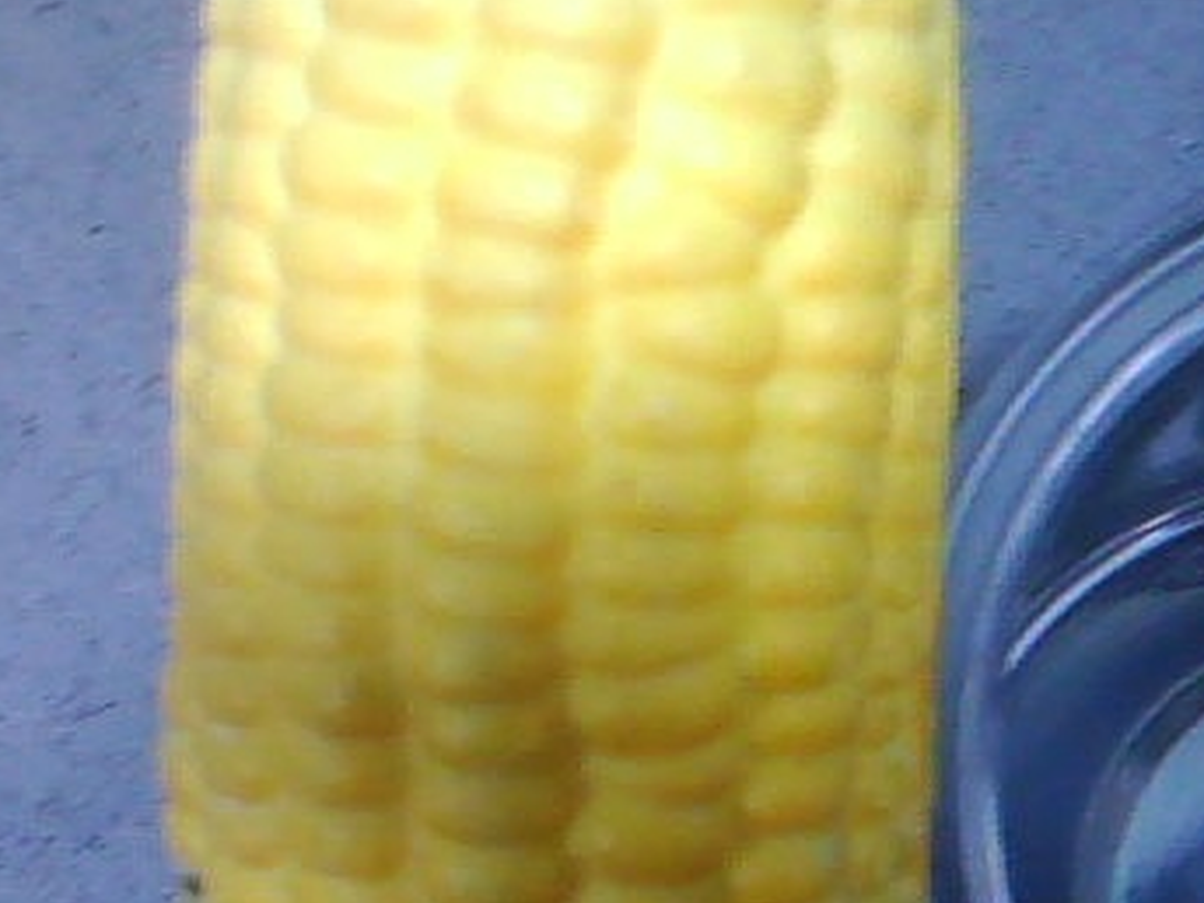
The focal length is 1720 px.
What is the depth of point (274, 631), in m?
0.086
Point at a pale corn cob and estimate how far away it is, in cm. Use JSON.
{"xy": [568, 323], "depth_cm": 8.1}
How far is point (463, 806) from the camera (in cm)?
8.5
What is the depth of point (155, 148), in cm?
42.6
